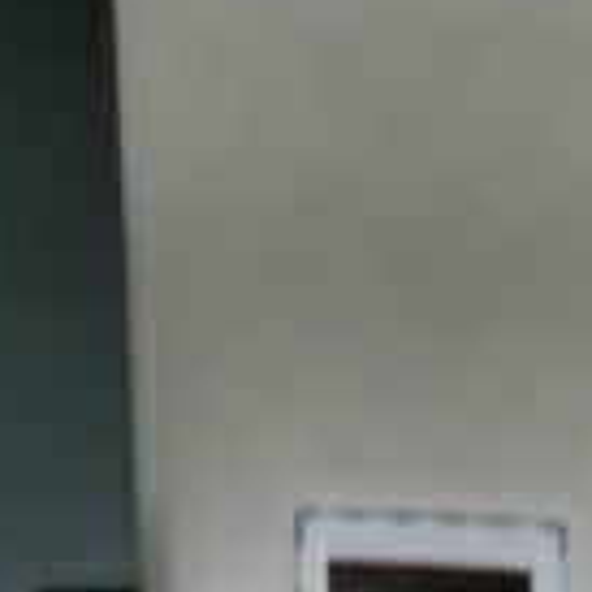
Distance of the point at (54, 15) relative to the point at (2, 261)?
(1) 10.0 cm
(2) 4.7 cm
(3) 2.2 cm
(3) 2.2 cm
Calculate the distance from the point at (2, 386) to the point at (66, 261). Report lengths in cm.
1.5 cm
Next, the distance between the point at (10, 382) and the point at (28, 537). Report lengths in cm.
1.4 cm
